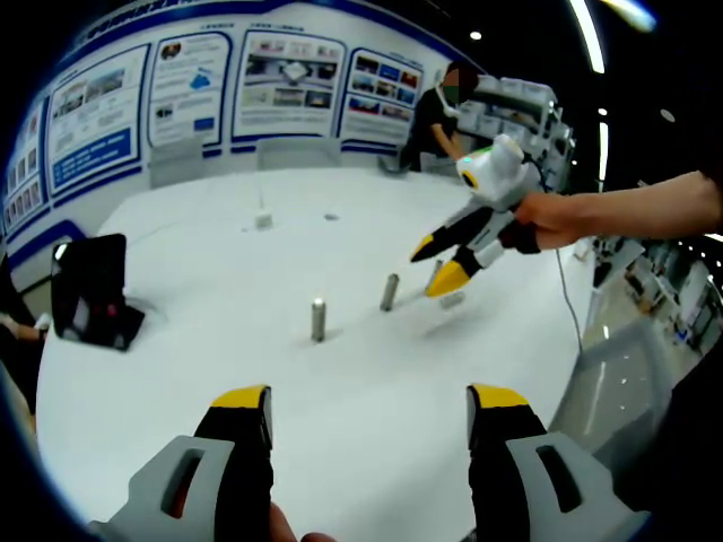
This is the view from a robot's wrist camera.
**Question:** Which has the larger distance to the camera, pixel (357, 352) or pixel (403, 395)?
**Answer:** Pixel (357, 352).

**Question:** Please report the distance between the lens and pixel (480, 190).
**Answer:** 236 mm.

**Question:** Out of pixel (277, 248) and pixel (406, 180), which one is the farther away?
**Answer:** Pixel (406, 180).

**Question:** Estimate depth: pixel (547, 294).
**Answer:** 455 mm.

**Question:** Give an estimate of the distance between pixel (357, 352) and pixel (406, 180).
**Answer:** 1041 mm.

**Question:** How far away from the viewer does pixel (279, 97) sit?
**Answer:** 1513 mm.

